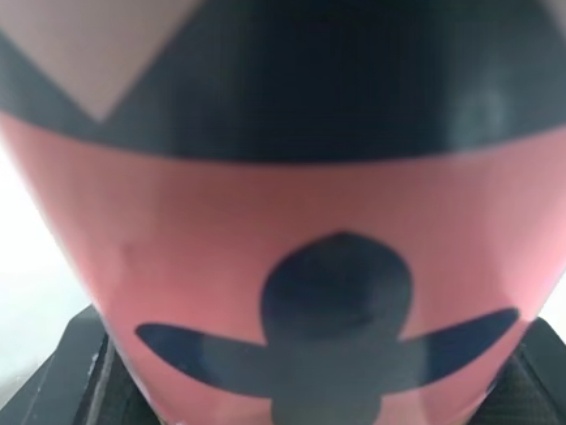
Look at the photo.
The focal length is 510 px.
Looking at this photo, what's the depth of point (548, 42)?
Close to 1.5 inches.

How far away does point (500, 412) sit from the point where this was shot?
About 2.7 inches from the camera.

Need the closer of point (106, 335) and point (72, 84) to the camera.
Point (72, 84).

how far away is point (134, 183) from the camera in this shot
Depth: 1.7 inches.

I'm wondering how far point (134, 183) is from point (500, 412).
Roughly 2.3 inches in a straight line.

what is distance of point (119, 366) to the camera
About 2.4 inches from the camera.

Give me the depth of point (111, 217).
I'd estimate 1.8 inches.

